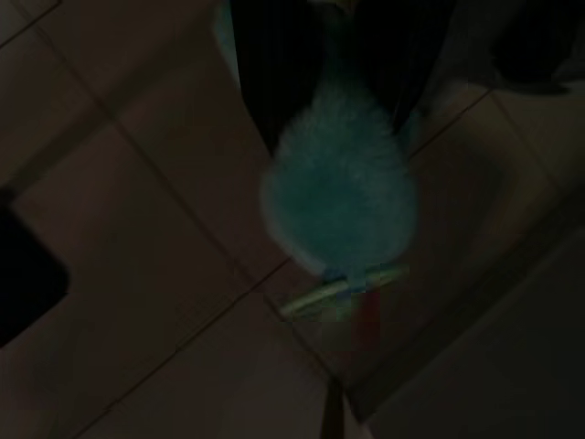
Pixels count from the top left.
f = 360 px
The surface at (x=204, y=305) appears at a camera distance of 67.1 centimeters.
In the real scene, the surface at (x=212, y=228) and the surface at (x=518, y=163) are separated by 65.4 centimeters, point to point.
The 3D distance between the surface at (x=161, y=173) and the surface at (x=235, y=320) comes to 30.1 centimeters.
